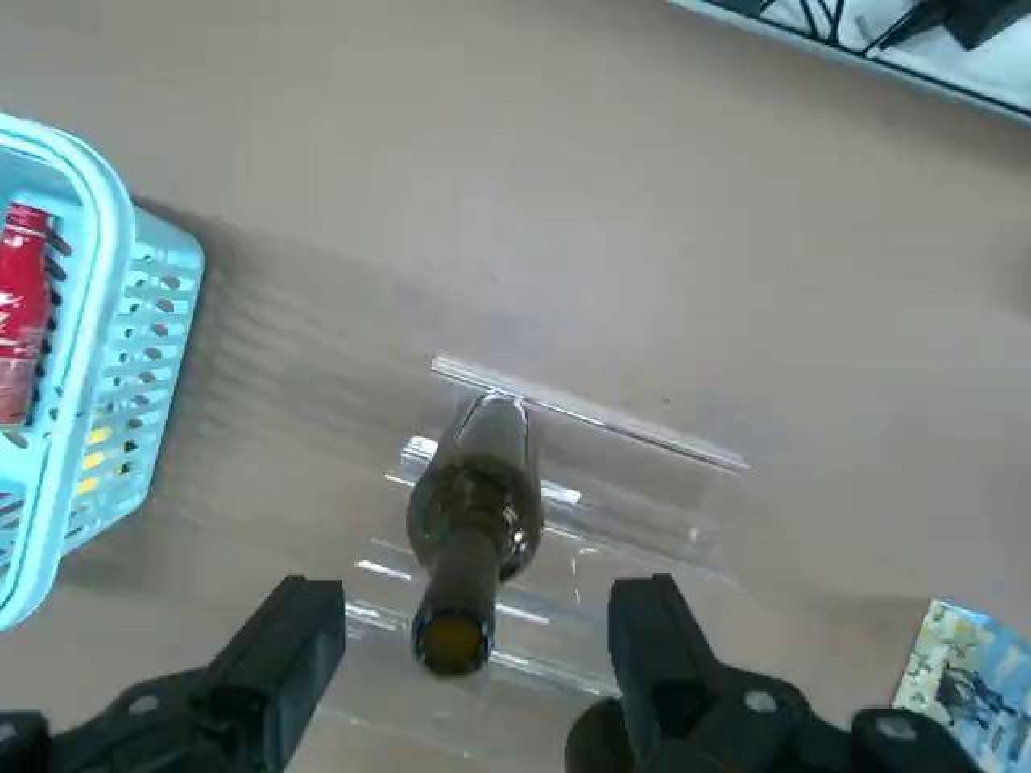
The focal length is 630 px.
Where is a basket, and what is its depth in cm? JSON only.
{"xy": [76, 467], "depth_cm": 38.0}
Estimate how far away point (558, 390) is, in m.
0.547
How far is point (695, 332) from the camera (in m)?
0.544
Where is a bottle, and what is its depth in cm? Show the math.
Pixel: (23, 242)
Edges: (24, 205), (24, 421)
Span in pixels = 421 − 205 = 216 px
Physical span ≈ 17.7 cm
Distance from the camera = focal length × physical span / span in pixels = 630 × 17.7 / 216 = 51.6 cm
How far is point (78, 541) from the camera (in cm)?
46.4
